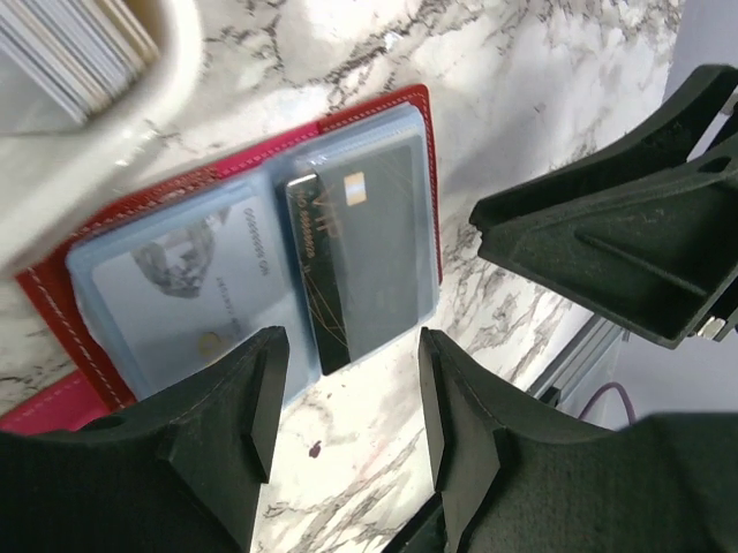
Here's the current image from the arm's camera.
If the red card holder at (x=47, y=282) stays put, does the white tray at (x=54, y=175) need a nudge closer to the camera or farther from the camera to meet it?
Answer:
farther
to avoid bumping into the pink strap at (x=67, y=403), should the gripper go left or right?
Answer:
right
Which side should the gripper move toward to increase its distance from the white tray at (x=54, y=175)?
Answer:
right
